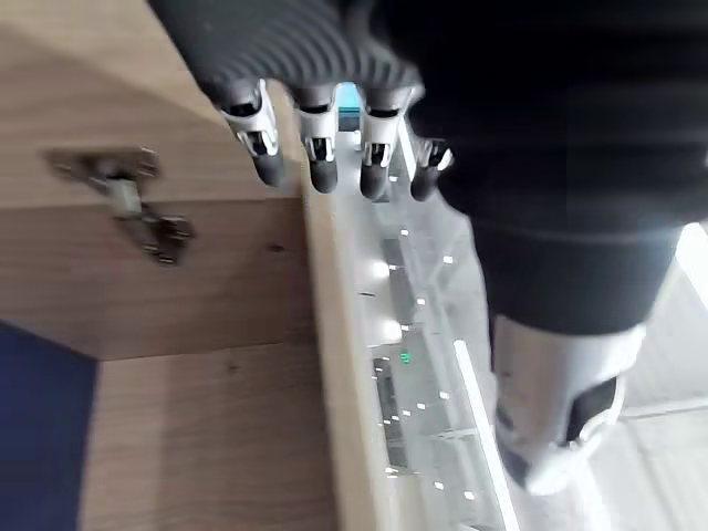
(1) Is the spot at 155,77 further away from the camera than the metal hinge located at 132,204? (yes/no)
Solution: No.
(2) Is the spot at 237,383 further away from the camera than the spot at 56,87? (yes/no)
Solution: Yes.
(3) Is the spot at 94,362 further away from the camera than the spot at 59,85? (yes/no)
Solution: Yes.
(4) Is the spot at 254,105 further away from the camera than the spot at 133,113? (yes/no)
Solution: No.
